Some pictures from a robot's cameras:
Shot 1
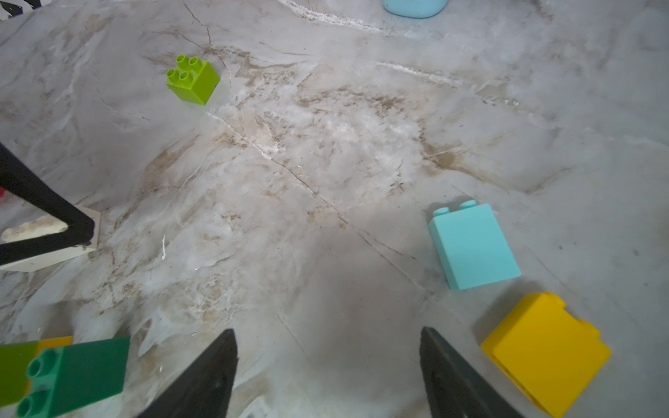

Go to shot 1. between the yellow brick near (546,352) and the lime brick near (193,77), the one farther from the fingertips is the lime brick.
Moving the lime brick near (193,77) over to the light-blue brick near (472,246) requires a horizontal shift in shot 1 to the right.
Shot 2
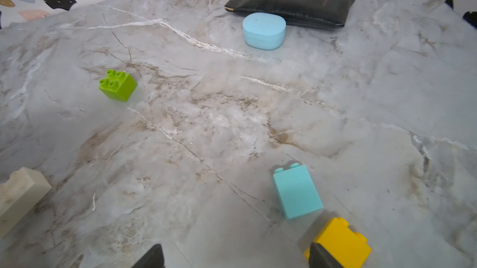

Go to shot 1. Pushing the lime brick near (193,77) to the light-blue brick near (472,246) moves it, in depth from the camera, closer
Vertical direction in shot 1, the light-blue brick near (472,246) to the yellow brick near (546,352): down.
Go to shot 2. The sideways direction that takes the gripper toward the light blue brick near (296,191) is right.
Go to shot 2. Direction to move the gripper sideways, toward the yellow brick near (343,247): right.
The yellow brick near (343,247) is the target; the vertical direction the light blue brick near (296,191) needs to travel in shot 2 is down.
